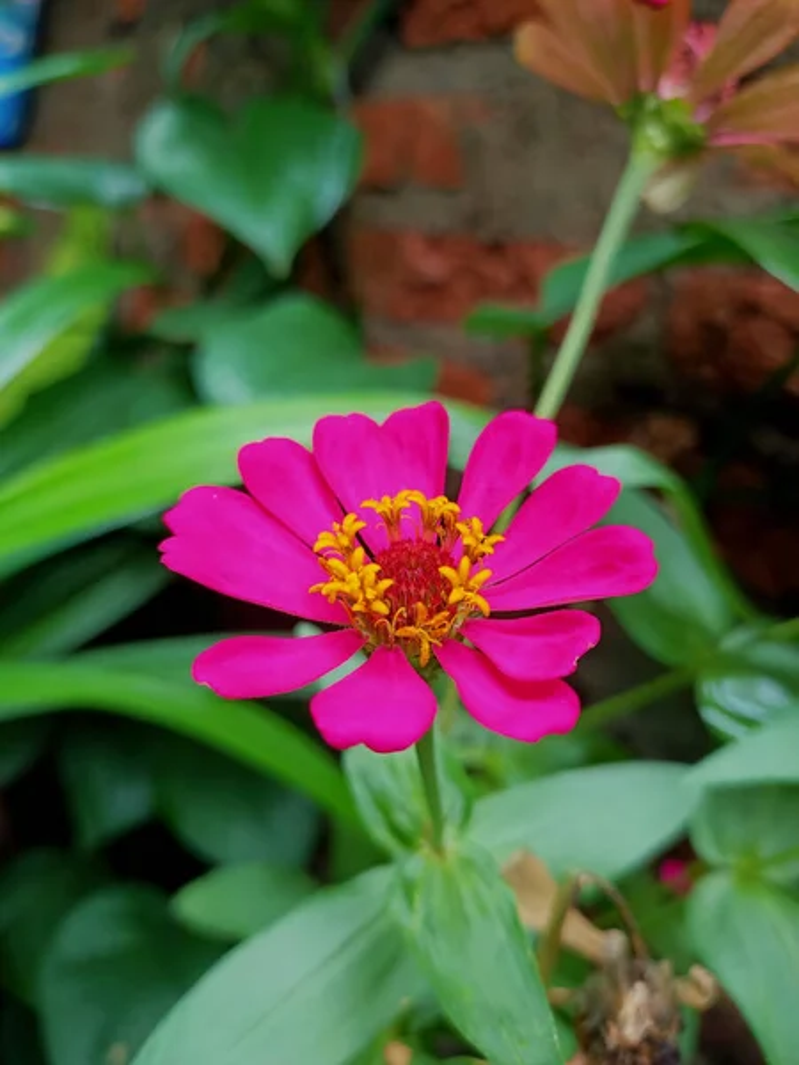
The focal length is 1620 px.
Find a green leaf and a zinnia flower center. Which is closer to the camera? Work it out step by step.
Green leaf: at (293, 355), depth ≈ 36.3 cm
Zinnia flower center: at (407, 572), depth ≈ 22.1 cm
Depths: 22.1 < 36.3
Closer: zinnia flower center
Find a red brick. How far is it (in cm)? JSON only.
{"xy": [460, 276], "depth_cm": 38.5}
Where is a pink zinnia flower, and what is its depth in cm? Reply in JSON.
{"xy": [409, 574], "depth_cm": 22.0}
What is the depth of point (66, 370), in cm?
39.8
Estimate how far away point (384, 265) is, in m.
0.40
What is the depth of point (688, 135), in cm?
26.6
